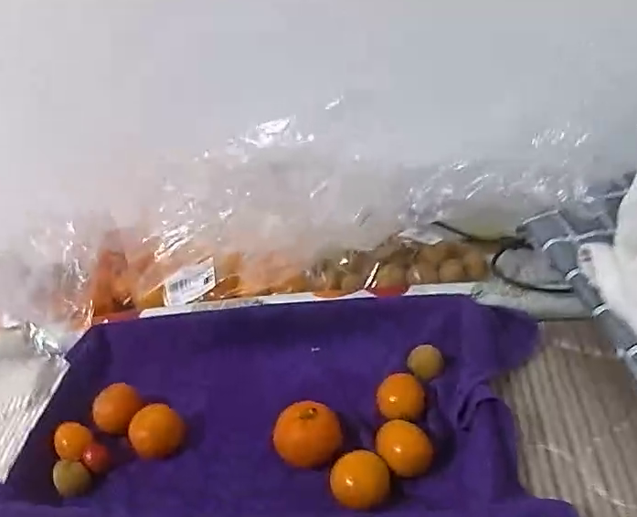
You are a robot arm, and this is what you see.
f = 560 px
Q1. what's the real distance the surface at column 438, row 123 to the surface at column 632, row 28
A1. 22.4 cm

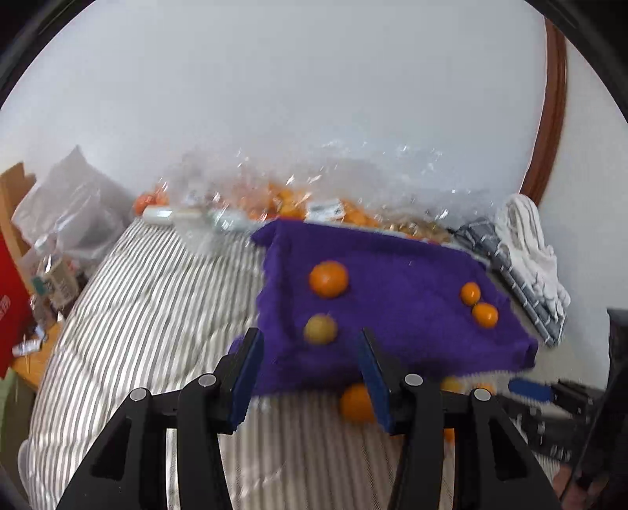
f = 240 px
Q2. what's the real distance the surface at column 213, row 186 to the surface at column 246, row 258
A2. 12.3 cm

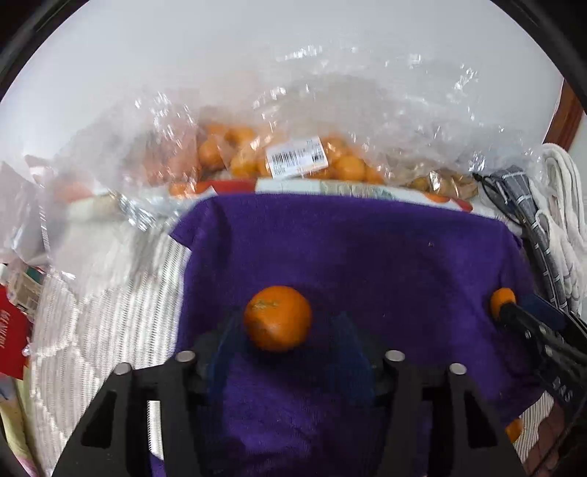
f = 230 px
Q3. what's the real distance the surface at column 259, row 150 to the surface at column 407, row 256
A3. 17.4 cm

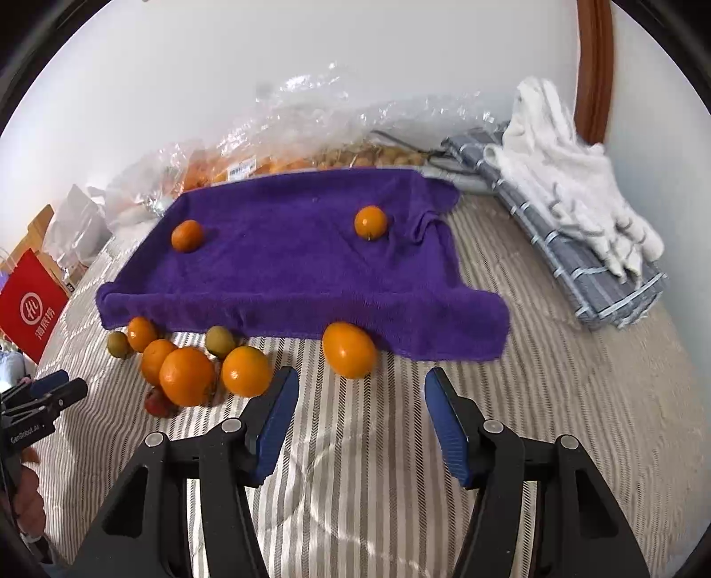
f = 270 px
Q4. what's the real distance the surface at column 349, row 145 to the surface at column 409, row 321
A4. 29.9 cm

